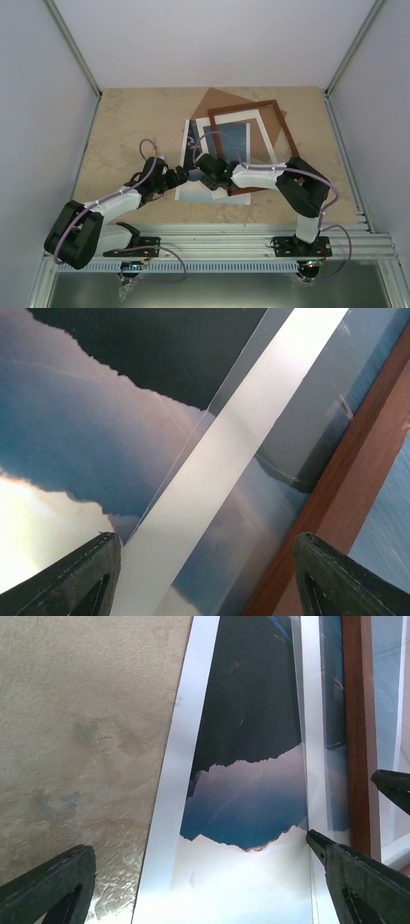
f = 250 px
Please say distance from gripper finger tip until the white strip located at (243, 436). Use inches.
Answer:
2.0
